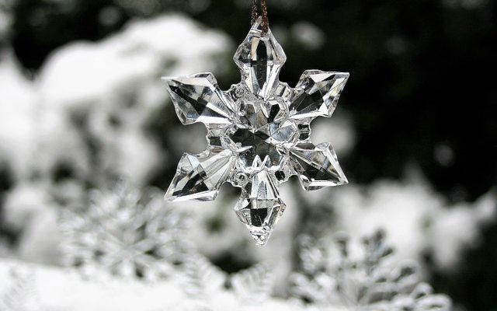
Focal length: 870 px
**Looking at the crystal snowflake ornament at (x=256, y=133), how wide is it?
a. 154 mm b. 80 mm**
b. 80 mm

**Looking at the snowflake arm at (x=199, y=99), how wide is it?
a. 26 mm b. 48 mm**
a. 26 mm

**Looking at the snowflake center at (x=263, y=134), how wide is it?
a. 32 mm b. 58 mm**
a. 32 mm

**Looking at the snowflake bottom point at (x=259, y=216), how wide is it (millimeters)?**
20 mm

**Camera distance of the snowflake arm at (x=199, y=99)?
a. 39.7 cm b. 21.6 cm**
a. 39.7 cm

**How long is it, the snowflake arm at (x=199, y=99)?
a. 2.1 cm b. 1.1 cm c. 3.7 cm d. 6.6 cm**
c. 3.7 cm

